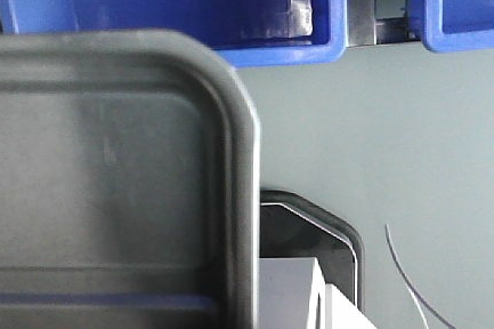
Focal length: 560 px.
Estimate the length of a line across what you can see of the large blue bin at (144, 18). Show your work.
True size ≈ 35.6 cm
Endpoints: (1, 18), (346, 18)
Size in the image = 346 − 1 = 345 px
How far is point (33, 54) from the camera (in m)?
0.108
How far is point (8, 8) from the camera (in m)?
0.592
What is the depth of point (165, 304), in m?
0.125
